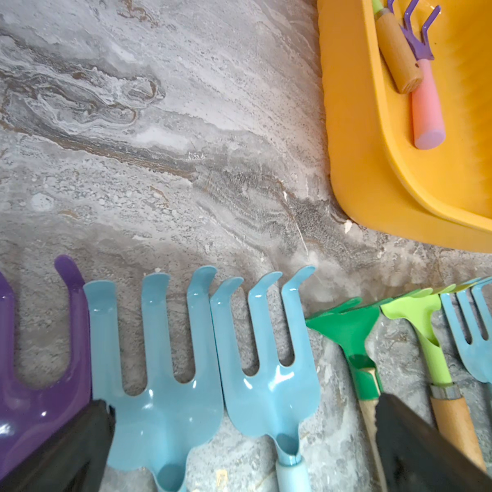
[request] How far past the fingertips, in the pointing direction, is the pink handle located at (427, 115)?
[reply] about 23.4 centimeters
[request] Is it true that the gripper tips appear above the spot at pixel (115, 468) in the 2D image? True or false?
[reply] true
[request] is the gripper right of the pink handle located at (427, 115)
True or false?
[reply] false
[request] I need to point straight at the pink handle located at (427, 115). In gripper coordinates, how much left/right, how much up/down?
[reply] right 18.1 centimeters, up 7.8 centimeters
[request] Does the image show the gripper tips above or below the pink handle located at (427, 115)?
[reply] below
